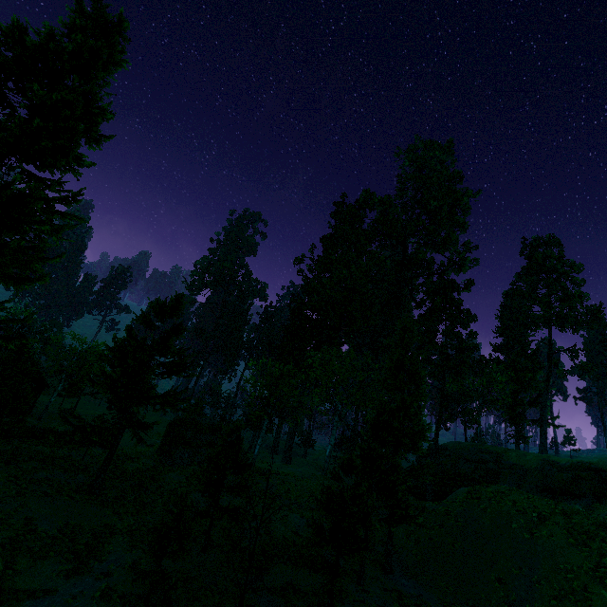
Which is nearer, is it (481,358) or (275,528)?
(275,528)

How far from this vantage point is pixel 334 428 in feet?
129

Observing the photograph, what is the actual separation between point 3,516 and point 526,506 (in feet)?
93.5

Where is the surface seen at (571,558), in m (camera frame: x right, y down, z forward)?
(12.84, 12.20, 14.54)

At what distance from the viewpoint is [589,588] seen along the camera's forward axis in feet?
43.4

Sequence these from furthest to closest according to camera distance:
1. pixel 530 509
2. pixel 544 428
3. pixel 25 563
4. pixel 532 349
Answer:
pixel 532 349 > pixel 544 428 > pixel 530 509 > pixel 25 563

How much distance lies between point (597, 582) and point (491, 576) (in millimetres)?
5060

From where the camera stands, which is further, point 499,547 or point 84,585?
point 499,547

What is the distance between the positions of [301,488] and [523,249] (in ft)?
148

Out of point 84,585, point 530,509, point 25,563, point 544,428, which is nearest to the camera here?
point 84,585

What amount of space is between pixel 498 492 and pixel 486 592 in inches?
224

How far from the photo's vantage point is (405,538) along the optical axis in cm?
2194

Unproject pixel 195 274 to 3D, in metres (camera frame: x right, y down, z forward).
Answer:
(-24.78, -6.66, 69.88)

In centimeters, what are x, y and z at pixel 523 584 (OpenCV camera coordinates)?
(1106, 1417, 1529)

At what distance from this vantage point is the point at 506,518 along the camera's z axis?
1822 centimetres

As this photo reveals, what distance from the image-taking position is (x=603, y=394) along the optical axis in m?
66.6

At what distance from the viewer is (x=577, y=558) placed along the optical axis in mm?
14414

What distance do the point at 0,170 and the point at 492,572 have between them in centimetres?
3104

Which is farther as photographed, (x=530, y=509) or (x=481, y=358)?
(x=481, y=358)

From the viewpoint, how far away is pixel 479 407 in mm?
45219

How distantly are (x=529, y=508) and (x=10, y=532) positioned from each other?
1083 inches

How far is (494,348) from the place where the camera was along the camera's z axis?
5412 centimetres

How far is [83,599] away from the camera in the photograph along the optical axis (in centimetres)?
1090
